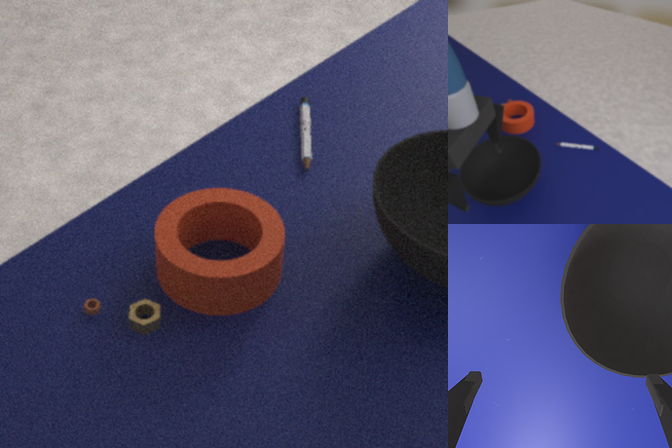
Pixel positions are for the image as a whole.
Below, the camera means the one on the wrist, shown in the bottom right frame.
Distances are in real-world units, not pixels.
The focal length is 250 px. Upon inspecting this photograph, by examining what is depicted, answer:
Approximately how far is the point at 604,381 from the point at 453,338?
0.731 feet

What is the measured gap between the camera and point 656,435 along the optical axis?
425mm

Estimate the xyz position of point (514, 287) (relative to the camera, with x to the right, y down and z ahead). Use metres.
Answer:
(-0.055, -0.059, 0.303)

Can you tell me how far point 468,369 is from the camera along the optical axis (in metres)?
0.36

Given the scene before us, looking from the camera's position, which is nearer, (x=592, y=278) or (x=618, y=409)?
(x=592, y=278)

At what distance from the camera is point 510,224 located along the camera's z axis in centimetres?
26.9

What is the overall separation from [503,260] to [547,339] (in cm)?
11.5

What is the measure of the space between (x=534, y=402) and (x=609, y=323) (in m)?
0.18

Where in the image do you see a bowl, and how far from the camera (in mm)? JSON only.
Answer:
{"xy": [660, 293], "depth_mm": 299}

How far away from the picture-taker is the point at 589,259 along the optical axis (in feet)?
0.86

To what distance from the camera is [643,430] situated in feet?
1.38

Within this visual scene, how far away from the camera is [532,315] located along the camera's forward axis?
1.051 ft

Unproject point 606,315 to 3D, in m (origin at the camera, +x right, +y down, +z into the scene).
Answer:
(0.057, -0.025, 0.303)

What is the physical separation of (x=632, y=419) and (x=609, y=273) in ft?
0.82

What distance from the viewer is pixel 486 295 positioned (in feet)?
1.01

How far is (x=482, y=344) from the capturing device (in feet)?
1.12
